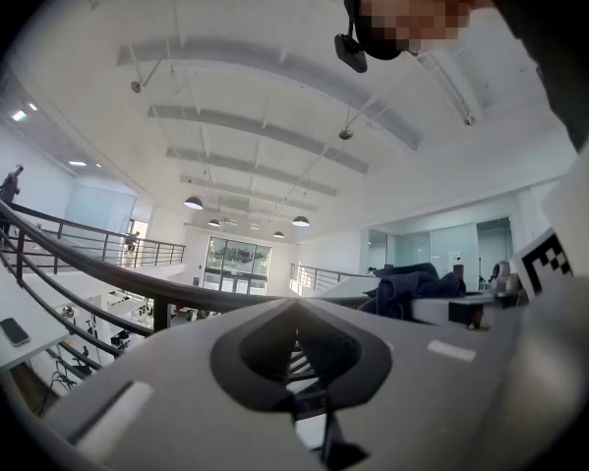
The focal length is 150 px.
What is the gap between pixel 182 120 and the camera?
6.266ft

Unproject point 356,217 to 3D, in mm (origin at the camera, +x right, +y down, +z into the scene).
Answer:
(1395, -394, 3197)

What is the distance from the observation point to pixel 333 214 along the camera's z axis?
4.057 m

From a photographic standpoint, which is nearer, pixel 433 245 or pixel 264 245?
pixel 433 245

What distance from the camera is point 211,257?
5.820m

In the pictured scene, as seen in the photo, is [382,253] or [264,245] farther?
[264,245]

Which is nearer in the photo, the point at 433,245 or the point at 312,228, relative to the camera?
the point at 433,245

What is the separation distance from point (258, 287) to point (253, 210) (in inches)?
128.25

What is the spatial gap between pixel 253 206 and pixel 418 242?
213.76 inches

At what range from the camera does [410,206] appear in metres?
2.013

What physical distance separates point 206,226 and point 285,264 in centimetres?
373.8

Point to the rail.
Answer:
[132,278]

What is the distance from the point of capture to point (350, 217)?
3384 millimetres

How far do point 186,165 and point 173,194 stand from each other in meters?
1.134

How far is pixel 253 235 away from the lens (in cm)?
613.3

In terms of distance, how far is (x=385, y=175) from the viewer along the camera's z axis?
2.499 metres

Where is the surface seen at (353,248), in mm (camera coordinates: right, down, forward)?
(1401, 311, 3406)

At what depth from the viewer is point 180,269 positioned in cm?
505.6
